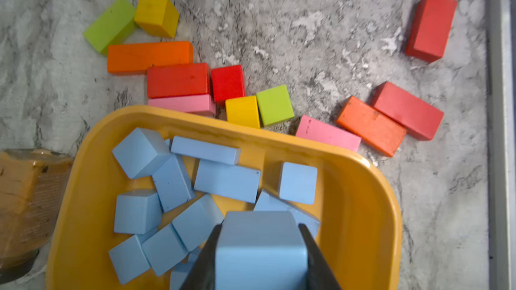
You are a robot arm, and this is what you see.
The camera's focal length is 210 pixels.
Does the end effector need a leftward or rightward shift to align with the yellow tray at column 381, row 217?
Right
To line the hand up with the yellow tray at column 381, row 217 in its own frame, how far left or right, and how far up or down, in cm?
9.2 cm right and 4.4 cm down
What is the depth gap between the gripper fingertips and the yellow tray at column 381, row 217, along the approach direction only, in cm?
Approximately 4.4 cm
